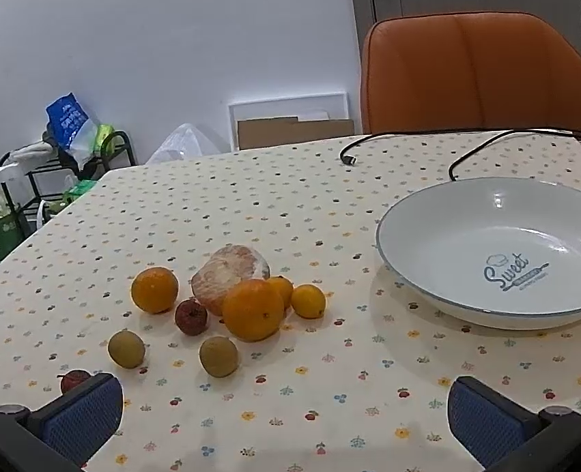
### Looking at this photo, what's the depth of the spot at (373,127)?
The spot at (373,127) sits about 0.736 meters away.

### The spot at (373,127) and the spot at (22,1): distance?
roughly 1.910 meters

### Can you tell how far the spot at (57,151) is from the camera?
2.017 meters from the camera.

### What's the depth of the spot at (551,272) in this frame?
0.358 meters.

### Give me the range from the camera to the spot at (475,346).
About 0.313 meters.

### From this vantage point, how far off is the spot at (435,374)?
Its depth is about 0.298 meters.

